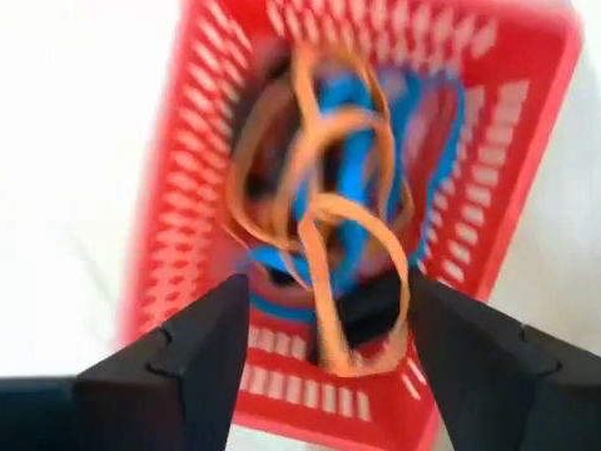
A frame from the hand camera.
I'd like the distance from the camera to the surface at (x=287, y=336). In metres, please. Use a full sentence. The distance between the camera and the surface at (x=287, y=336) comes out to 0.190 metres.
The surface at (x=45, y=142) further away than the surface at (x=441, y=380)? yes
What's the z-distance of the surface at (x=596, y=33) from the camera? In metres, please. Use a full sentence. From the viewpoint of this photo, the surface at (x=596, y=33) is 0.168 metres away.
Distance between the surface at (x=441, y=380) and the surface at (x=396, y=169) please
In metres, please. Use a full sentence. The Euclidean distance from the surface at (x=441, y=380) to the surface at (x=396, y=169) measures 0.092 metres.
The surface at (x=596, y=33) to the surface at (x=493, y=238), how far? In metres, please. Use a full sentence. Measured in 3D, the distance from the surface at (x=596, y=33) to the surface at (x=493, y=238) is 0.113 metres.
